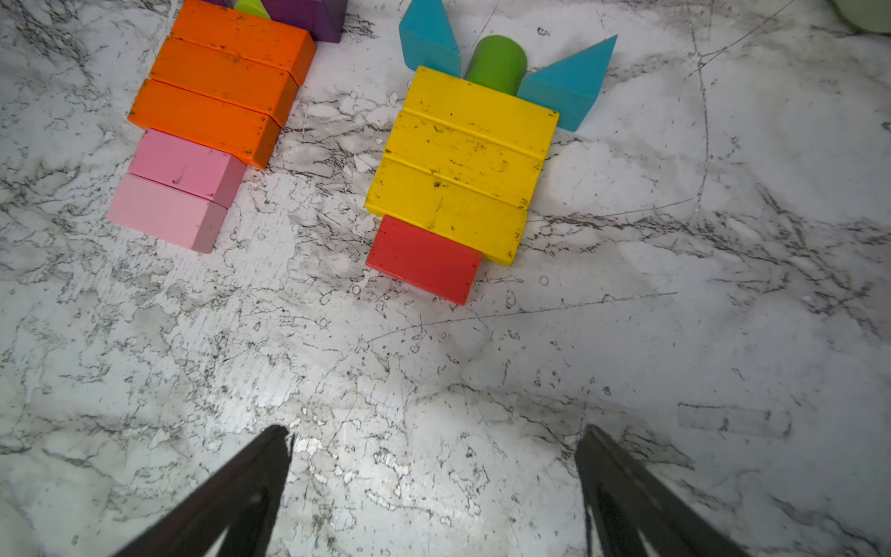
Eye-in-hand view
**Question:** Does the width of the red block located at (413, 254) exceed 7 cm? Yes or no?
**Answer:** No

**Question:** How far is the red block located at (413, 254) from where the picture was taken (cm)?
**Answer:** Approximately 17.7 cm.

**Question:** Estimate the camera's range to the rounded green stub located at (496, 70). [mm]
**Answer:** It's roughly 190 mm from the lens.

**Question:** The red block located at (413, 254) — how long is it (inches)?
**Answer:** Roughly 2.4 in at its longest.

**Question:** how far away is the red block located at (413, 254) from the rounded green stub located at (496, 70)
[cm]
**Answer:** approx 11.7 cm

